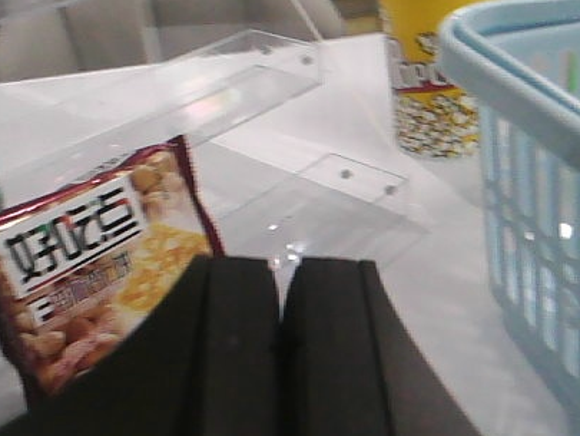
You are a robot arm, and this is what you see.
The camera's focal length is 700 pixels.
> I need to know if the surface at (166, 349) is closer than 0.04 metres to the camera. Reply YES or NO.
NO
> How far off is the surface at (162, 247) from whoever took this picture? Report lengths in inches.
15.9 inches
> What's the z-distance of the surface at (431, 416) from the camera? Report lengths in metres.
0.080 metres
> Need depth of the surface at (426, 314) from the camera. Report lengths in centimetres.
46.1 centimetres
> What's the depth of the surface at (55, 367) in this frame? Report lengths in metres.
0.365 metres
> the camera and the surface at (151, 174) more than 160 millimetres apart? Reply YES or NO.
YES
